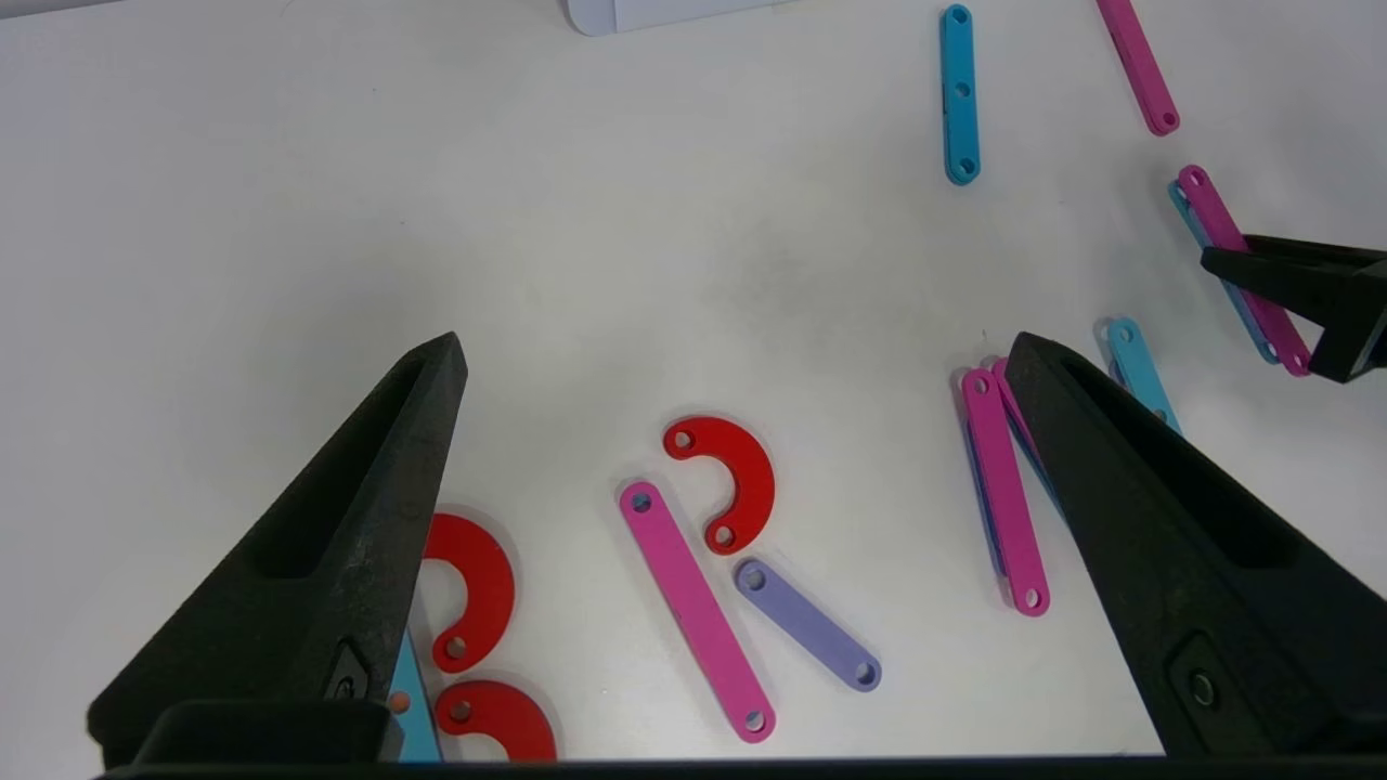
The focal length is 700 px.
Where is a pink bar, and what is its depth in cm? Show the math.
Pixel: (710, 637)
Opposite edges: (630, 485), (762, 739)
Size in pixels = √((762 - 630)² + (739 - 485)²) = 286 px
True size ≈ 13.2 cm
Distance from the camera = focal length · true size / size in pixels = 700 · 13.2 / 286 = 32.3 cm
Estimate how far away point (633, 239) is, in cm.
36.8
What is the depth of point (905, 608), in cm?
35.3
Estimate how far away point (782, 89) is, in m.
0.405
